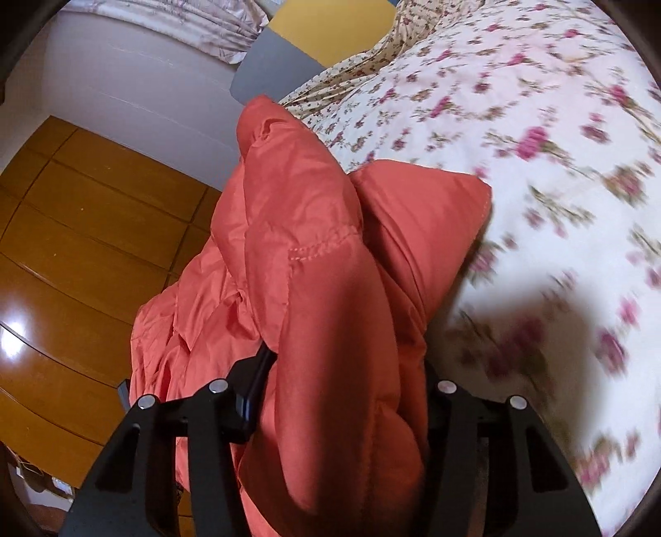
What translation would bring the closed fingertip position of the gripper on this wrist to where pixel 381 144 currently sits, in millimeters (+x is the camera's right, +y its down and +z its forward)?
(54, -179, 114)

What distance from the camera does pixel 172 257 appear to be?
56.70 inches

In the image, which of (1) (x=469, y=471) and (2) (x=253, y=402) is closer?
(1) (x=469, y=471)

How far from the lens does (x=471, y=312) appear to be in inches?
4.45

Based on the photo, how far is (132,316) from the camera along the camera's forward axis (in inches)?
45.41

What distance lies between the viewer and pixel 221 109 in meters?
1.194

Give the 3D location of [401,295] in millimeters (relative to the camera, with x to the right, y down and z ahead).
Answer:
(27, 7, 94)

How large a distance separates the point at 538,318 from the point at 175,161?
214.8cm

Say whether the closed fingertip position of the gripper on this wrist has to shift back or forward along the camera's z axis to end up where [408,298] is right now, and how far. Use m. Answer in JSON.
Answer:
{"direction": "back", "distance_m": 0.034}

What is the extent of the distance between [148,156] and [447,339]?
2234mm

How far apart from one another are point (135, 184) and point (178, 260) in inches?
27.49

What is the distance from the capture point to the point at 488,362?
97 millimetres

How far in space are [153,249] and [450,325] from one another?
1747 millimetres

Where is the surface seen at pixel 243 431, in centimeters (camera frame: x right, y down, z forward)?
(-2.7, 4.8, 6.4)

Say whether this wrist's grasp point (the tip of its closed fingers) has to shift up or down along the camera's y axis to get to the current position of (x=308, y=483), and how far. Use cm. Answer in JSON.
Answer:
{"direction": "down", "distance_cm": 1.7}

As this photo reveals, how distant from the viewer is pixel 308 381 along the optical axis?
0.063 metres

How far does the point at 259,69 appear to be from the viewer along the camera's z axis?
0.775 meters

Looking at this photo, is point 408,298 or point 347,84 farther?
point 347,84

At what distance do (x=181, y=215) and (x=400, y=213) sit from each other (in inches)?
73.50

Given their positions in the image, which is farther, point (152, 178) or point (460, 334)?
point (152, 178)

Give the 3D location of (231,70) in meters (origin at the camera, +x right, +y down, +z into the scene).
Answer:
(-0.543, -1.123, 0.964)

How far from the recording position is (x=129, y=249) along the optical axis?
123.8cm

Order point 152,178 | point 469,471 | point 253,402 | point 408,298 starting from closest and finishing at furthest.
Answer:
point 469,471 < point 253,402 < point 408,298 < point 152,178

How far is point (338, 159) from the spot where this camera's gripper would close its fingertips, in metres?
0.262

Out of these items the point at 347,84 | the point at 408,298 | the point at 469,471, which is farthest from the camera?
the point at 347,84

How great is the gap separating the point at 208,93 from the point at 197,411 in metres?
1.660

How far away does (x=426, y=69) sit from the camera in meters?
0.221
